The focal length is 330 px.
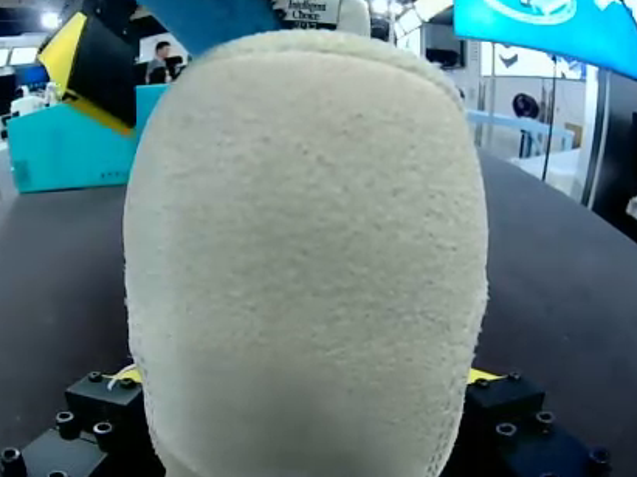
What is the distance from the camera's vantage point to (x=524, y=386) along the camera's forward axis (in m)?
0.069

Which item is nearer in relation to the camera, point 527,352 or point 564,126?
point 527,352

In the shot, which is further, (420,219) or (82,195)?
(82,195)

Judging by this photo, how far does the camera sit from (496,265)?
22.5 centimetres

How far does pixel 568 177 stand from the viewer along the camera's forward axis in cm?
148.0

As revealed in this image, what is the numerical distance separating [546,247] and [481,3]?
1.519 m

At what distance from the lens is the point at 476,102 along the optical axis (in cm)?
391.6

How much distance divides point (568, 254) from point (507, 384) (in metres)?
0.245

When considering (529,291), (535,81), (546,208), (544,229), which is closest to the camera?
(529,291)

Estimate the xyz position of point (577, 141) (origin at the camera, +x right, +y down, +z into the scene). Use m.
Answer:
(2.263, -0.830, 2.103)

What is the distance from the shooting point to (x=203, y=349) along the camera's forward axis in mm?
45

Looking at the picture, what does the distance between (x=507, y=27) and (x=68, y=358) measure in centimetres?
175.8

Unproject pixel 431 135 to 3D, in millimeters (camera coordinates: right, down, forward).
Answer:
(17, -15, 46)

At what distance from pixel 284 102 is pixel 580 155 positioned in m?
2.113

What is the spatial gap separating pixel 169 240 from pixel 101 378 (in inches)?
2.30

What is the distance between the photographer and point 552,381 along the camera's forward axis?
12.1 cm

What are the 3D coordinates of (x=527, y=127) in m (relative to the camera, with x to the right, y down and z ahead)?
(1.559, -0.813, 1.975)

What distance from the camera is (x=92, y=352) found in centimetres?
13.5

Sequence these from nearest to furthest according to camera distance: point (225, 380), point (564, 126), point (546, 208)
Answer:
point (225, 380)
point (546, 208)
point (564, 126)

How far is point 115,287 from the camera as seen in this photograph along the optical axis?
0.626 ft

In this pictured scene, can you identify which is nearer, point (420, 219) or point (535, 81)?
point (420, 219)

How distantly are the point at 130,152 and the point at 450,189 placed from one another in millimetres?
448

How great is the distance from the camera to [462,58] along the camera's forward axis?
4.039m
